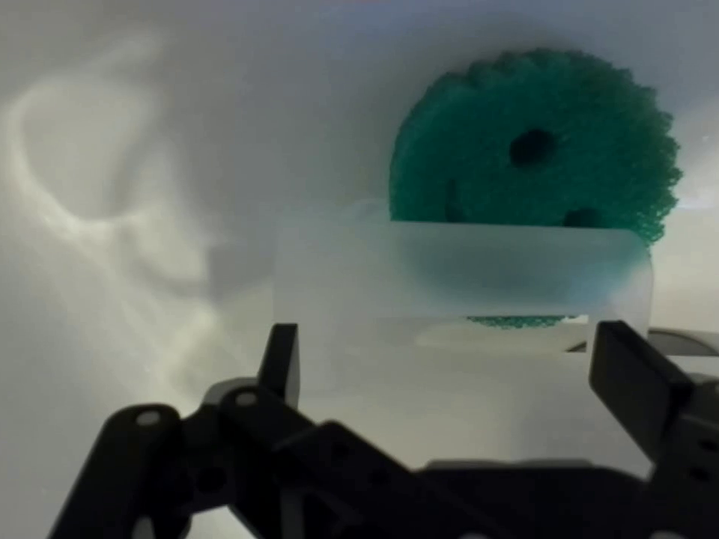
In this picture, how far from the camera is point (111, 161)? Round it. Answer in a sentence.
From where the picture was taken, point (111, 161) is about 9in away.

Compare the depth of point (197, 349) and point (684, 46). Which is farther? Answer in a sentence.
Between point (197, 349) and point (684, 46), the more distant from the lens is point (197, 349).

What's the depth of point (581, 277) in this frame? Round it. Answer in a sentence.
The depth of point (581, 277) is 7in.

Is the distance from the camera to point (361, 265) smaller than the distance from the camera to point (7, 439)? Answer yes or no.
Yes

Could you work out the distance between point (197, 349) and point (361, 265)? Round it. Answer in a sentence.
The distance from point (197, 349) to point (361, 265) is 5in.

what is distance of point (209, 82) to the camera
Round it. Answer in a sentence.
Relative to the camera, point (209, 82) sits at a depth of 8in.

